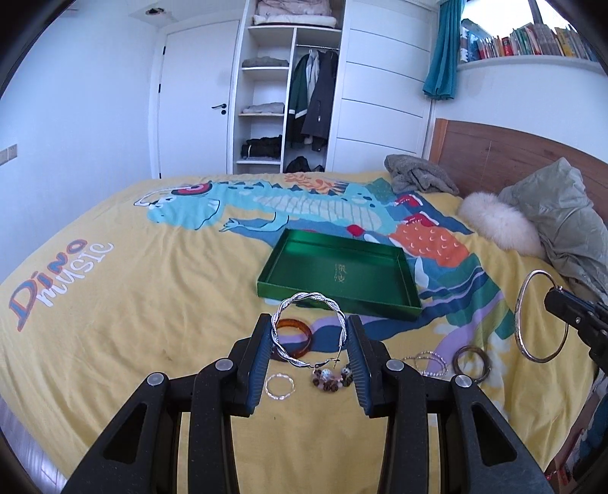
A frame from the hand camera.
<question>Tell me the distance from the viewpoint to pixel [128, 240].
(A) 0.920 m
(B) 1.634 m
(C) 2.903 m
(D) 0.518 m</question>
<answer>(D) 0.518 m</answer>
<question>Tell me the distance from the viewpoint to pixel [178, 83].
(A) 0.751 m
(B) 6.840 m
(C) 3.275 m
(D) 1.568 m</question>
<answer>(D) 1.568 m</answer>
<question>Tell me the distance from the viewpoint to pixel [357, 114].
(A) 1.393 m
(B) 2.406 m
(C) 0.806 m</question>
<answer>(A) 1.393 m</answer>
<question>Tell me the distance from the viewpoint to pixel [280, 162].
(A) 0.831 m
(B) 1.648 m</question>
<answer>(B) 1.648 m</answer>
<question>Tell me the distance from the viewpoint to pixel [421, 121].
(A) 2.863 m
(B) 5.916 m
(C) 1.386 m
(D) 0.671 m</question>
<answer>(C) 1.386 m</answer>
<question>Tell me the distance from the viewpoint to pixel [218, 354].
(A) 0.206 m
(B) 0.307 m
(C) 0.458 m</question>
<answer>(B) 0.307 m</answer>
